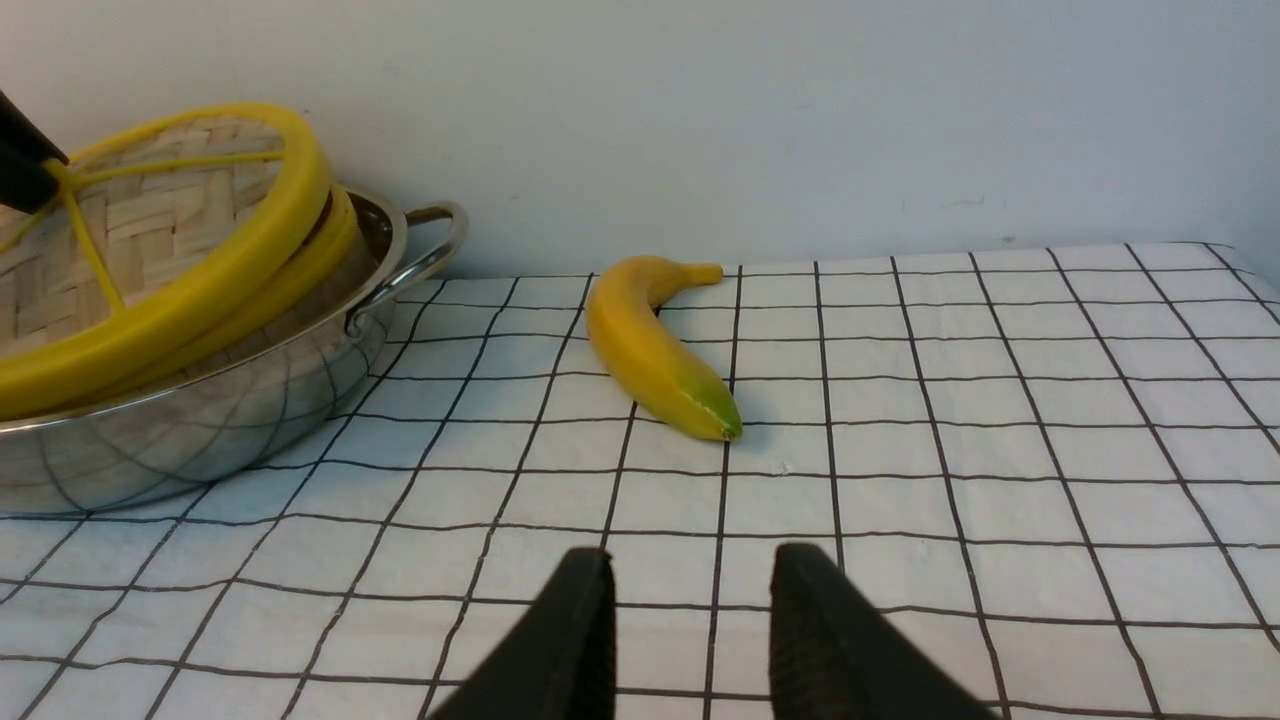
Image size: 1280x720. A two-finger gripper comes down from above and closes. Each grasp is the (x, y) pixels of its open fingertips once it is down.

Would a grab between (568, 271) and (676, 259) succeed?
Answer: No

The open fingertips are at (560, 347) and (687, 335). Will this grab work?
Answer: Yes

